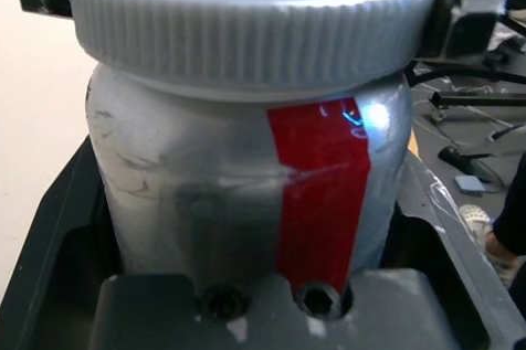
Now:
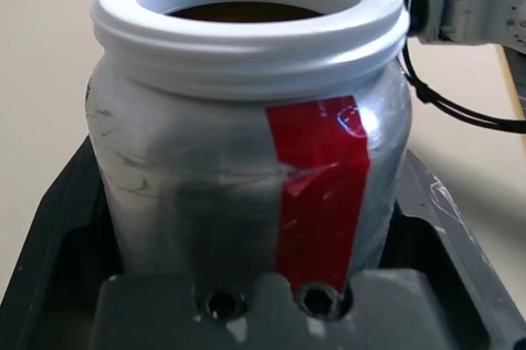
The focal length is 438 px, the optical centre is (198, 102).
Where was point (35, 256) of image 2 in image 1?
on the gripper
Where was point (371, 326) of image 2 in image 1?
on the gripper
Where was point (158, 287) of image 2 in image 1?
on the gripper
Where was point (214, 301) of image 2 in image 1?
on the gripper
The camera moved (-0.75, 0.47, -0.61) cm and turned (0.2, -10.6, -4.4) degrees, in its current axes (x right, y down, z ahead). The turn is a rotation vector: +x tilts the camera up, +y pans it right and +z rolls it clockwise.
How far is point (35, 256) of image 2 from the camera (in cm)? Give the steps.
In image 1: it moves with the camera, so can't triangulate
Depth by eye ≈ 7.5 cm
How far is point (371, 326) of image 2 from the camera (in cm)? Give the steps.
In image 1: it moves with the camera, so can't triangulate
Depth by eye ≈ 5.4 cm
